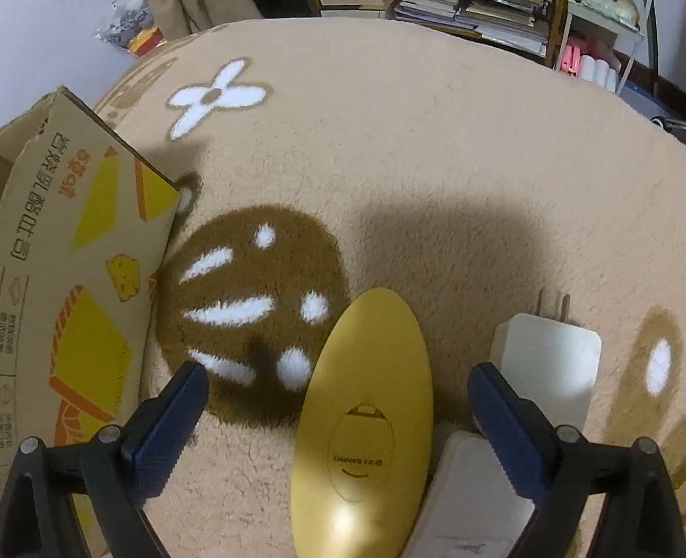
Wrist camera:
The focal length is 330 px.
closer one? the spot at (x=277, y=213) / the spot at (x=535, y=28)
The spot at (x=277, y=213).
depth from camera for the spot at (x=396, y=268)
Roughly 0.147 m.
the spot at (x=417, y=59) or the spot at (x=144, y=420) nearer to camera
The spot at (x=144, y=420).
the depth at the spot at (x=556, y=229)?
Roughly 0.137 m.
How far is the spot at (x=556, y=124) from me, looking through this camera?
Roughly 0.154 m.
